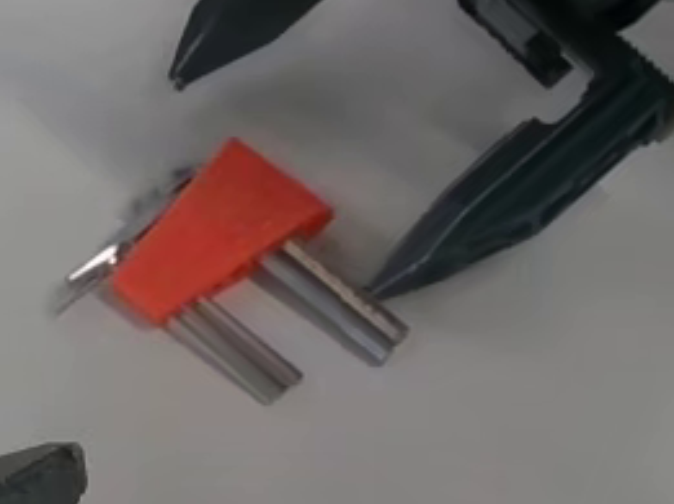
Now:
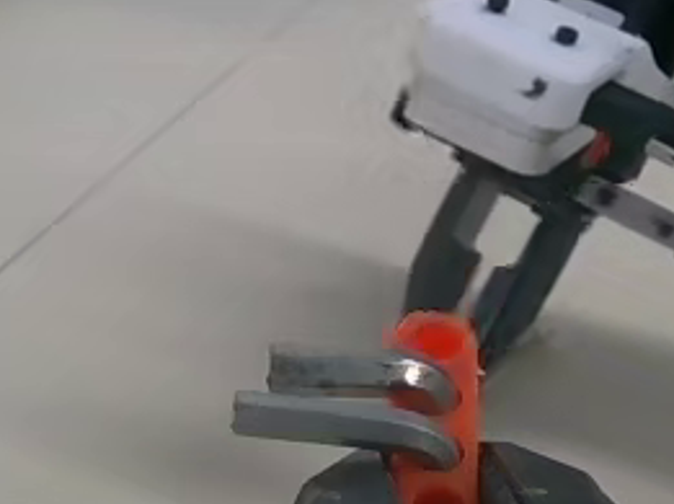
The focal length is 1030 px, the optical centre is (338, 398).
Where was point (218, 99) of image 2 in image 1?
out of view
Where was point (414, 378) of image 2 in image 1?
moved
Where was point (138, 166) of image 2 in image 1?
out of view
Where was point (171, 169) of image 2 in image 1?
out of view
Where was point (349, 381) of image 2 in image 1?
moved
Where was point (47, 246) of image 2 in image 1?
out of view
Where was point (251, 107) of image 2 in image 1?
out of view
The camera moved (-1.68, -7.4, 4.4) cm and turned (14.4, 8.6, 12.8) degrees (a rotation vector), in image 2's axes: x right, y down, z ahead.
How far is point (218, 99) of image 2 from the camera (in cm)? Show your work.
Same point in image 1: out of view, so can't triangulate
Depth by eye ≈ 49.6 cm
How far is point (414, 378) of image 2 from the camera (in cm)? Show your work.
Same point in image 1: it moved, so can't triangulate
Depth by eye ≈ 9.2 cm
